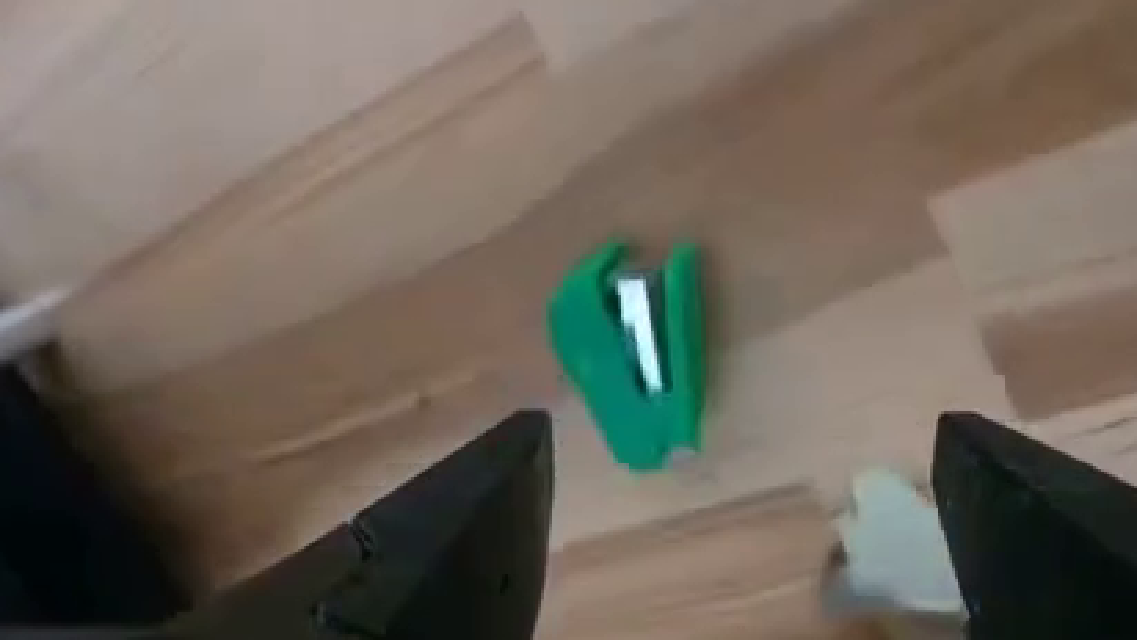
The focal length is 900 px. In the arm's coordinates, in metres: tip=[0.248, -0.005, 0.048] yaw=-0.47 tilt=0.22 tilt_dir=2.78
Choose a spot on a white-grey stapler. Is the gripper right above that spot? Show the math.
White-grey stapler: pixel (903, 602)
Going straight down, the gripper lands at: (781, 305)
Error right in the image ~ 0.027 m
Error up in the image ~ -0.064 m
Image right, in the arm's axes = (cos(yaw), sin(yaw)) = (cos(-0.47), sin(-0.47)) = (0.892, -0.453)
Image up, in the arm's axes = (-sin(yaw), cos(yaw)) = (0.453, 0.892)
Move = error right * image right + error up * image up = 0.027 * (0.892, -0.453) + (-0.064) * (0.453, 0.892) = (-0.005, -0.069) m
New position = tip + move = (0.248, -0.005) + (-0.005, -0.069) = (0.243, -0.074) m
Length of the move = sqrt((-0.005)**2 + (-0.069)**2) = 0.069 m
Lined up (within 0.02 m)? 0.069 >= 0.02, so no
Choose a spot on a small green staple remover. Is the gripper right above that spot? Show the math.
Small green staple remover: pixel (633, 354)
Going straight down, the gripper lands at: (781, 305)
Error right in the image ~ -0.024 m
Error up in the image ~ -0.006 m
Image right, in the arm's axes = (cos(yaw), sin(yaw)) = (cos(-0.47), sin(-0.47)) = (0.892, -0.453)
Image up, in the arm's axes = (-sin(yaw), cos(yaw)) = (0.453, 0.892)
Move = error right * image right + error up * image up = -0.024 * (0.892, -0.453) + (-0.006) * (0.453, 0.892) = (-0.024, 0.006) m
New position = tip + move = (0.248, -0.005) + (-0.024, 0.006) = (0.224, 0.001) m
Length of the move = sqrt((-0.024)**2 + 0.006**2) = 0.025 m
Lined up (within 0.02 m)? 0.025 >= 0.02, so no
